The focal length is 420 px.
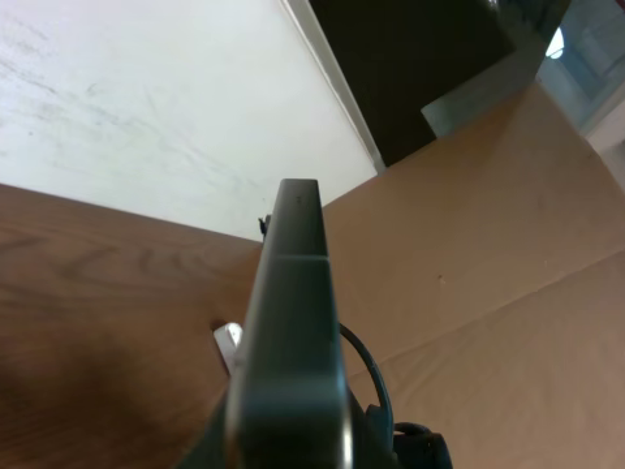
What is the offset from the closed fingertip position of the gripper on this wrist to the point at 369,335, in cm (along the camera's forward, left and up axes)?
(94.6, -14.2, -21.3)

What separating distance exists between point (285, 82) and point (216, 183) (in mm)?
230

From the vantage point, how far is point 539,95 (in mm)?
967

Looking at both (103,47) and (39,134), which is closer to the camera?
(103,47)

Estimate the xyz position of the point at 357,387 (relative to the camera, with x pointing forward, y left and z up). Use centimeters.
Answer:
(102.9, -10.7, -37.0)

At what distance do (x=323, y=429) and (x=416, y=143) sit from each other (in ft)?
3.44

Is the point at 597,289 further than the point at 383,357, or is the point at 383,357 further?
the point at 383,357

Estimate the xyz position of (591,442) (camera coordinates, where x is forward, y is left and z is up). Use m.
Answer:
(0.868, -0.558, -0.417)

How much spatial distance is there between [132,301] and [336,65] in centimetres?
42.4

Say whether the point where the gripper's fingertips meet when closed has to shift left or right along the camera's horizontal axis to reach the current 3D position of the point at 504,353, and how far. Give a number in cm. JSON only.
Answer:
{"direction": "right", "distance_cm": 42.5}

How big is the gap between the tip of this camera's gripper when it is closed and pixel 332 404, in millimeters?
34

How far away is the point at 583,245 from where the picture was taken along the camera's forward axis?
35.92 inches

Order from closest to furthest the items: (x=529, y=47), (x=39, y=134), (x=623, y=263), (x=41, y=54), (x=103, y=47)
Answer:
(x=41, y=54), (x=103, y=47), (x=39, y=134), (x=623, y=263), (x=529, y=47)

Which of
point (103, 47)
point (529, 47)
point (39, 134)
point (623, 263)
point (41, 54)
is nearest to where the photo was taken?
point (41, 54)

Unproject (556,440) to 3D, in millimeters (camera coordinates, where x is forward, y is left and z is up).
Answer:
(887, -500, -425)

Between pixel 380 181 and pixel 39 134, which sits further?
pixel 380 181

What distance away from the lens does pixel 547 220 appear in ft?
3.08

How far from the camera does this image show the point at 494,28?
937 mm

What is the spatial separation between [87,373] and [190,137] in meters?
0.31

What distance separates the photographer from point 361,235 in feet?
3.51

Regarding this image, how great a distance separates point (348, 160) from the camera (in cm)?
89.9

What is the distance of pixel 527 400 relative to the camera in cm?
91.6

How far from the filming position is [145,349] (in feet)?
1.71

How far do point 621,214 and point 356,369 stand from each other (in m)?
0.66

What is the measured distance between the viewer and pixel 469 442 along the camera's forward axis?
36.94 inches

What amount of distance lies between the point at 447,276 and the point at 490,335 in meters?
0.16

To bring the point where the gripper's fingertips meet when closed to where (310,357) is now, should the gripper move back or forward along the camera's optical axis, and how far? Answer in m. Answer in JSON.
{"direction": "back", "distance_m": 0.025}
